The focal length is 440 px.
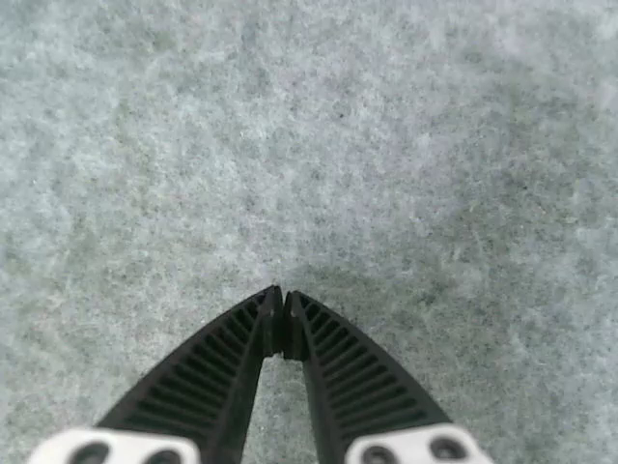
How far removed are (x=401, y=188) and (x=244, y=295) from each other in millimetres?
61

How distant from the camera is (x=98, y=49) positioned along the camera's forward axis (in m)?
0.141

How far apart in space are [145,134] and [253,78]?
3.9cm

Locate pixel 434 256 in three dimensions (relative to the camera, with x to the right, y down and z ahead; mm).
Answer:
(42, 10, 142)

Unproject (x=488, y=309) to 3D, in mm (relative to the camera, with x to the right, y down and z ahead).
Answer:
(59, 27, 142)

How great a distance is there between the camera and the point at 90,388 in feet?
0.428

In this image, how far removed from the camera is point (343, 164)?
143mm

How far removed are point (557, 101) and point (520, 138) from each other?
1.9 centimetres

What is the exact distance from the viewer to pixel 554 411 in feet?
0.463

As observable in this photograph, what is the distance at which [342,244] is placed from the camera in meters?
0.140

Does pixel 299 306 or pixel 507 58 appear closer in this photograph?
pixel 299 306

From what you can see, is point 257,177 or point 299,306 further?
point 257,177

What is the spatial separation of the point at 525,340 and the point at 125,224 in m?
0.133

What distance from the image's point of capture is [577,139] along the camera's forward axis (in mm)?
150

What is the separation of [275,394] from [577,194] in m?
0.119

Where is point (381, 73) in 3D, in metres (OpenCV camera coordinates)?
(0.026, -0.051, 0.147)

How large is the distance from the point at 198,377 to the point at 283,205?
65 mm

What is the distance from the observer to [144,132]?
0.458 ft

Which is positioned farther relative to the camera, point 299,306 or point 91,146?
point 91,146

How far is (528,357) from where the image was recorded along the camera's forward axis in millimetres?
142

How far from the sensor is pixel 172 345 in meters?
0.134
